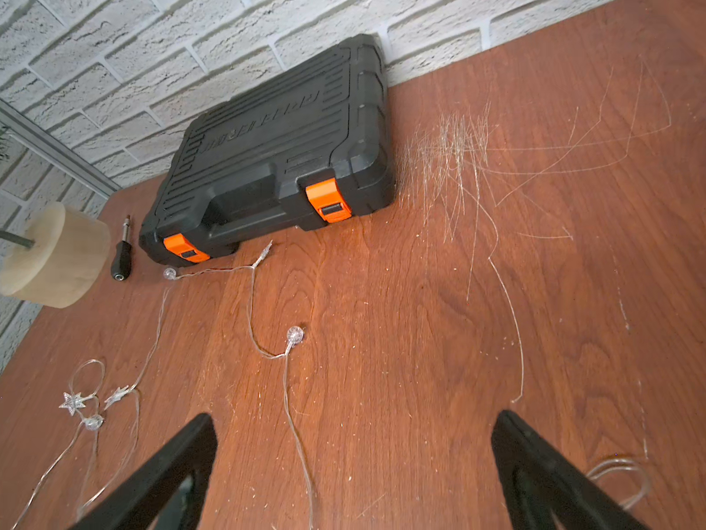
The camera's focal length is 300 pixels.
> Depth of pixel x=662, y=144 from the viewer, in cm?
about 24.8 cm
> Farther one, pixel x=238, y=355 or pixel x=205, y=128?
pixel x=205, y=128
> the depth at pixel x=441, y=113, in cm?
about 38.0 cm
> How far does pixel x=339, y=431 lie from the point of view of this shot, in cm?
about 25.5 cm
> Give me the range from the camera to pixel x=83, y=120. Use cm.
about 62.2 cm
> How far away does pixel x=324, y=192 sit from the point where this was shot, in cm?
about 31.9 cm
